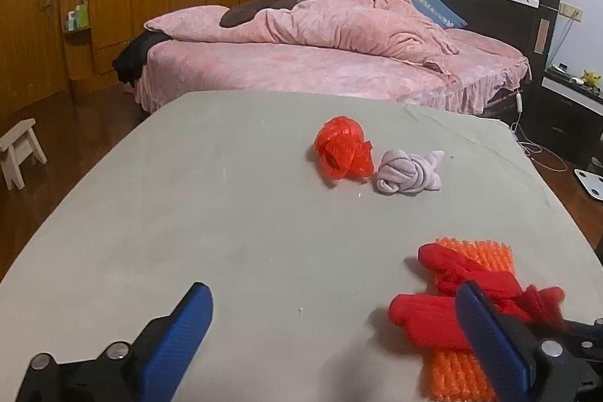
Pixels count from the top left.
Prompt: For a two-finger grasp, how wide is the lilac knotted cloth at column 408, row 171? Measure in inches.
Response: Roughly 1.5 inches

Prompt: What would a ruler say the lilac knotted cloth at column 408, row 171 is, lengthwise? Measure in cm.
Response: Roughly 6.1 centimetres

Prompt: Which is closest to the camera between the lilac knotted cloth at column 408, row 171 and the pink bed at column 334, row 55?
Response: The lilac knotted cloth

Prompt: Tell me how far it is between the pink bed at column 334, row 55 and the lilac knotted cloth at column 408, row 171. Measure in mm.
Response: Roughly 831 millimetres

